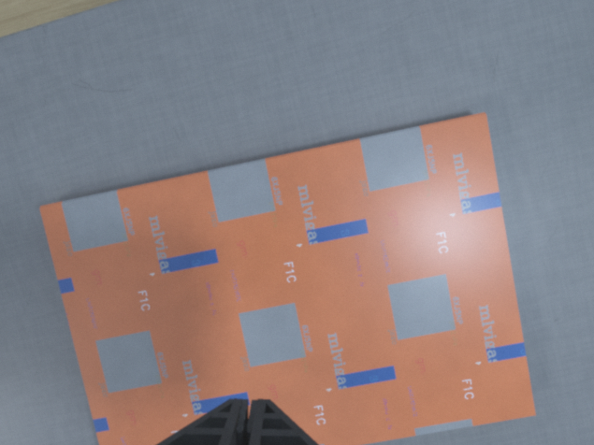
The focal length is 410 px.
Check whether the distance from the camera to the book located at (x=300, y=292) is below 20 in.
yes
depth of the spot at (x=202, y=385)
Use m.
Around 0.223 m.
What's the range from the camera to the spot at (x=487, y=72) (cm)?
Close to 22.0 cm.
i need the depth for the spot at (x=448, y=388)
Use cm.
Roughly 22.2 cm from the viewpoint.
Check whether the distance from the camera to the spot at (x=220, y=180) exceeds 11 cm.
yes
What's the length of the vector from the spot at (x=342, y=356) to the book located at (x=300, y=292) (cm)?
approx 4.1 cm
